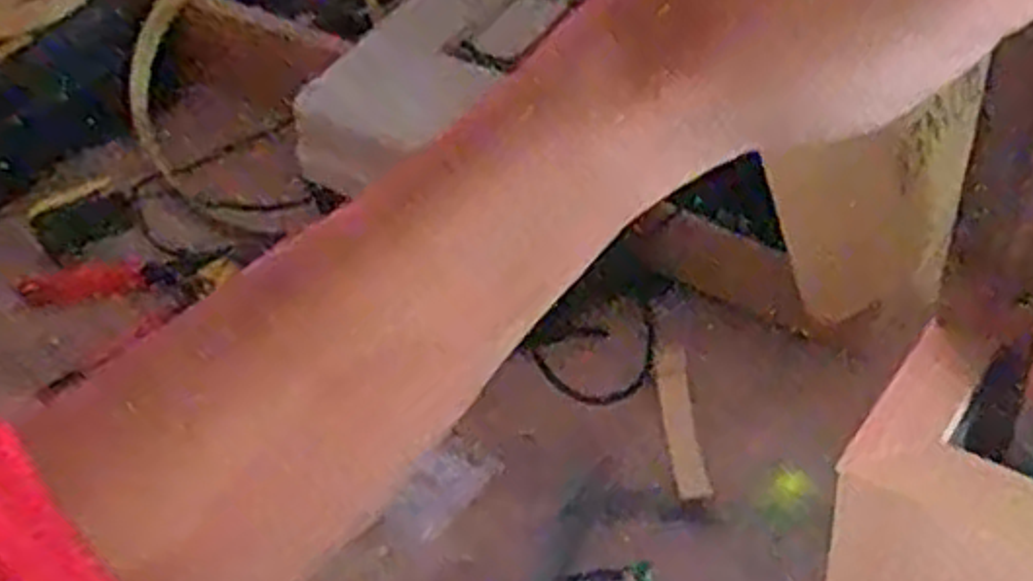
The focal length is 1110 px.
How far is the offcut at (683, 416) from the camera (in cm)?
78.0
